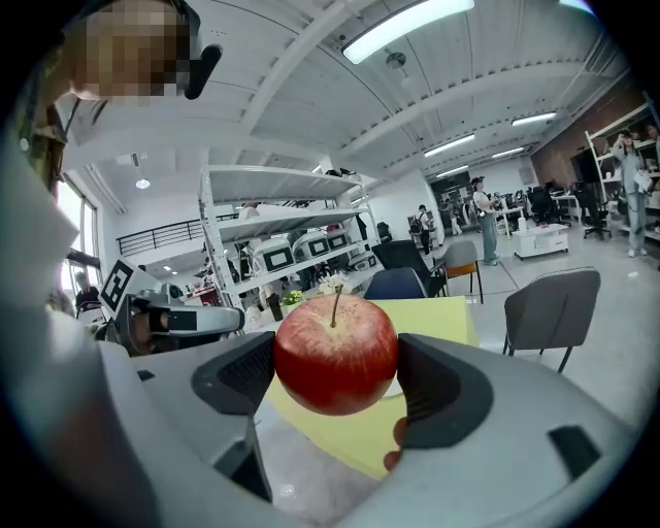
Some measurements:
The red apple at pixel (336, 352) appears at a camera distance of 7 centimeters.
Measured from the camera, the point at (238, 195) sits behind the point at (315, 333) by 130 centimeters.
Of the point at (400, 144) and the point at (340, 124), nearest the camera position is the point at (340, 124).
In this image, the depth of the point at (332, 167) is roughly 251 centimeters.
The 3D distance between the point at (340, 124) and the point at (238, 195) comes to 202 centimeters.
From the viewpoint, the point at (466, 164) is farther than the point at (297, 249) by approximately 246 centimeters.
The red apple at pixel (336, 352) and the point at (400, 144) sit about 441 centimeters from each other.
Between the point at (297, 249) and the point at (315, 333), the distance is 148 centimeters.
